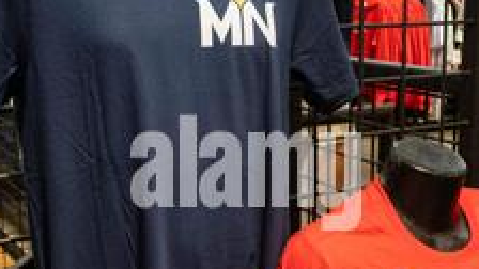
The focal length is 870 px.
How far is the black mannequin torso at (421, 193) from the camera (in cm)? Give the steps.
Endpoints: (427, 137), (427, 246)
True span ≈ 17.7 cm
Span in pixels = 246 - 137 = 109 px
Distance = focal length × true span / span in pixels = 870 × 17.7 / 109 = 141.3 cm
